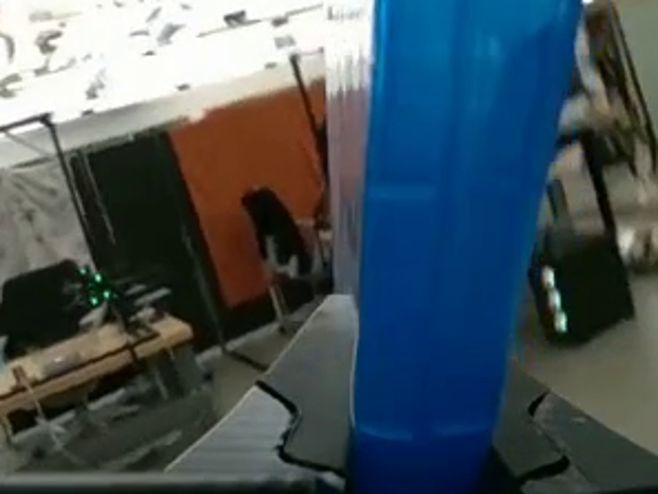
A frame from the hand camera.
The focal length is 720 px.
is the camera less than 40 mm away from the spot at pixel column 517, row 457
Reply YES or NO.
NO.
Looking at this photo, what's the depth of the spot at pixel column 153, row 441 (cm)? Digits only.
328.9
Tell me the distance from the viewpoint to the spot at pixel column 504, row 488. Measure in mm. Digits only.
62
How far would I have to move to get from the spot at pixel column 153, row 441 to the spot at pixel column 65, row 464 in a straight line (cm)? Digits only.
48.6
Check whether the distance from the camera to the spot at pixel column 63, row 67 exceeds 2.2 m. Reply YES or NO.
YES.
